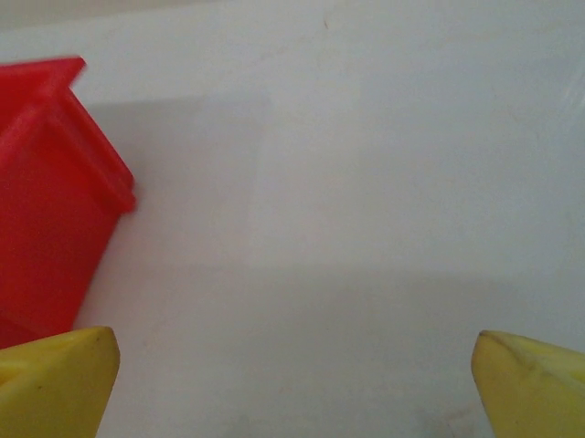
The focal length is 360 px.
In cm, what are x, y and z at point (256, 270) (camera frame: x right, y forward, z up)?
(-1.7, 17.6, -2.5)

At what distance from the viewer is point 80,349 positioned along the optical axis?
3.15 inches

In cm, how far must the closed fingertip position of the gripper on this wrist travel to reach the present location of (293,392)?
5.9

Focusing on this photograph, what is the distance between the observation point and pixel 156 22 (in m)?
0.36

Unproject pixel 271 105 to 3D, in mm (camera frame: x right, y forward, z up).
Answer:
(-13, 251, 80)

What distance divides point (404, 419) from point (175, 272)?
121mm

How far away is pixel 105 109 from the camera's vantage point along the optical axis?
0.909ft

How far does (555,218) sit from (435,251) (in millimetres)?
61

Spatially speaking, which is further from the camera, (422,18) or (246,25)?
(246,25)

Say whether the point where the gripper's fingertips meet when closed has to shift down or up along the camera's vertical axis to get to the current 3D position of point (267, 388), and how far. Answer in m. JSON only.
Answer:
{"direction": "down", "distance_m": 0.034}

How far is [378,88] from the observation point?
0.25 m

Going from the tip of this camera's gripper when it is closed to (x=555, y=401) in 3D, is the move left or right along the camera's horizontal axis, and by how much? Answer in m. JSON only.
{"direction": "right", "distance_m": 0.048}

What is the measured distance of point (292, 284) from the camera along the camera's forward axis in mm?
169

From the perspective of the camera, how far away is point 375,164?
8.09 inches

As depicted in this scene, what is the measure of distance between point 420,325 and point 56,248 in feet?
0.53

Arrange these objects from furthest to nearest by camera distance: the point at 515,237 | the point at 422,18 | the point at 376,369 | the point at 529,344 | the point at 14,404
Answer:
the point at 422,18
the point at 515,237
the point at 376,369
the point at 529,344
the point at 14,404

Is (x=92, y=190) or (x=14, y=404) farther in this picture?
(x=92, y=190)

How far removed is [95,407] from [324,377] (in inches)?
3.34

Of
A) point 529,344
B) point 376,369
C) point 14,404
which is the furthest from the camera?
point 376,369

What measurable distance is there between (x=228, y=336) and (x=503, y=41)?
0.28 metres

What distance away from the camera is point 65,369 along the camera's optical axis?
0.246ft

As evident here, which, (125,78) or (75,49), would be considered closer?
(125,78)

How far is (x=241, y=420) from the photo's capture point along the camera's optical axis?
0.14m

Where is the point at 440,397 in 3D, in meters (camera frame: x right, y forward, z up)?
(0.056, 0.133, -0.067)

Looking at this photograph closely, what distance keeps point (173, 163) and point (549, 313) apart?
0.21 metres

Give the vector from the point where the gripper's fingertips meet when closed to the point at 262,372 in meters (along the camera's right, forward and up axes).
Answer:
(-0.013, 0.053, -0.030)

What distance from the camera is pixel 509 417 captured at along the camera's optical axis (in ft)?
0.26
